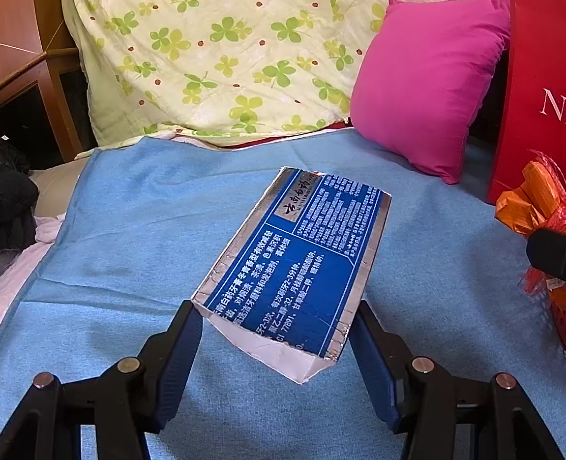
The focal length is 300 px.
sensor-to-surface at <179, 98> distance: 31 inches
the surface at <49, 174> z distance from camera: 27 inches
estimated 3D distance, the surface at <307, 54> to the surface at <179, 98>: 17 inches
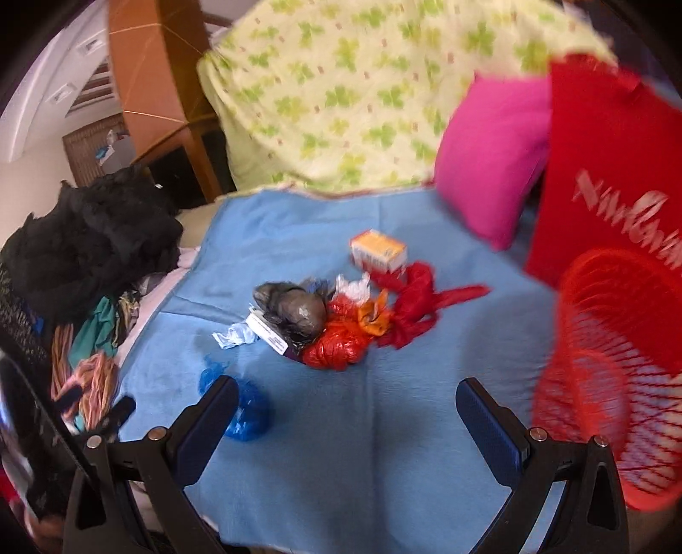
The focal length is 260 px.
sensor-to-surface at <488, 270> distance: 14 inches
the surface at <150, 339> z distance from camera: 17 inches
estimated 3D distance, the surface at <387, 348> to the surface at <150, 339>: 19 inches
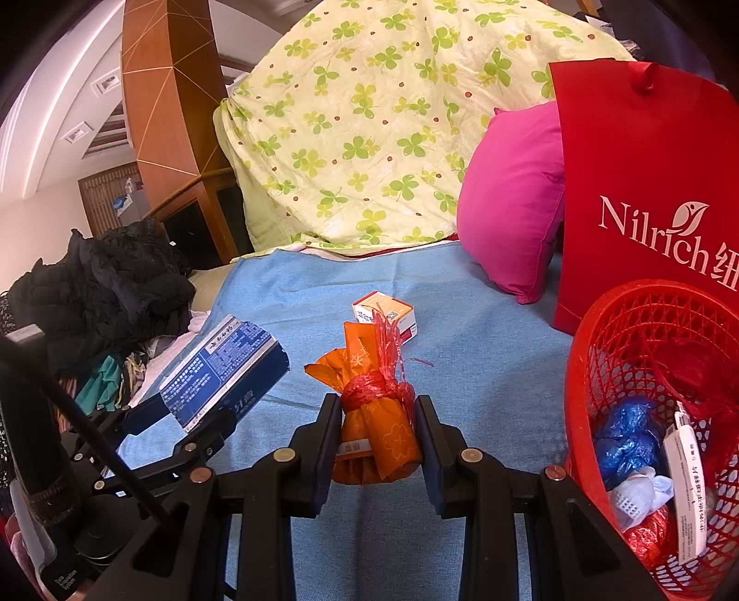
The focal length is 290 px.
sensor-to-surface at <142, 430> distance: 6 inches
the surface at <476, 94> z distance from camera: 20 inches
estimated 3D distance, the surface at <550, 119> to the surface at <142, 430>: 23 inches
